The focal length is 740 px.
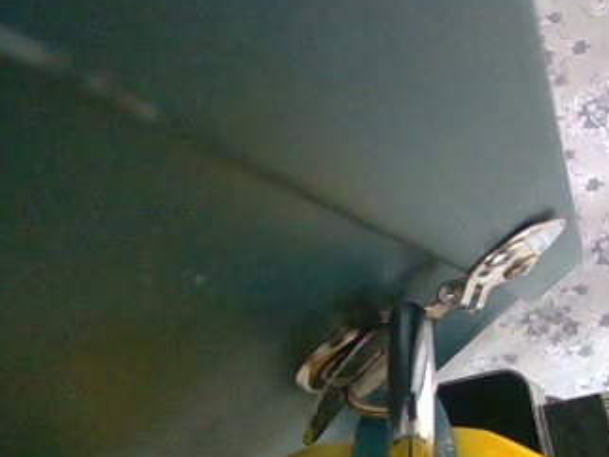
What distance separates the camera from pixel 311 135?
0.222ft

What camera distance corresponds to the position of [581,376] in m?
0.574

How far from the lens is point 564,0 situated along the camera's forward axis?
554 mm

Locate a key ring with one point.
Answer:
(341, 359)

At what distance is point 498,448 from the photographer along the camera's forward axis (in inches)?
3.34

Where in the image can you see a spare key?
[513, 259]

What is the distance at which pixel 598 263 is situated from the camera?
562 millimetres

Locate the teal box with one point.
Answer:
(152, 129)

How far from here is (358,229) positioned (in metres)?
0.087

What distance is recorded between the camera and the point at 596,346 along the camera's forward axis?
568 millimetres

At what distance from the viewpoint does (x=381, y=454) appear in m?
0.081
